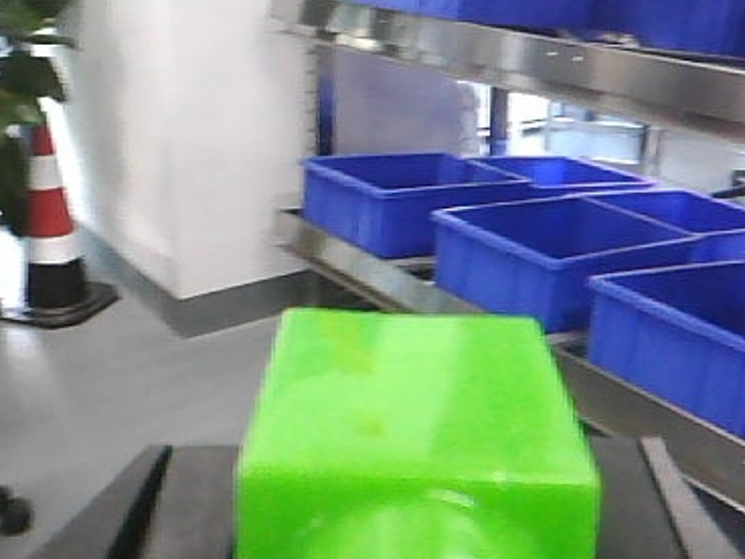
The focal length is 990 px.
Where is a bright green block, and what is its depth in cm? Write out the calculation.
Position in the image: (414, 430)
Opposite edges: (235, 530), (595, 533)
Span in pixels = sqrt((595 - 235)^2 + (533 - 530)^2) = 360 px
Physical span ≈ 3.1 cm
Distance from the camera = focal length * physical span / span in pixels = 990 * 3.1 / 360 = 8.5 cm
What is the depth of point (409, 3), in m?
1.904
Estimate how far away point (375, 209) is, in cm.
213.9
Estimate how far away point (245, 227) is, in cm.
249.2
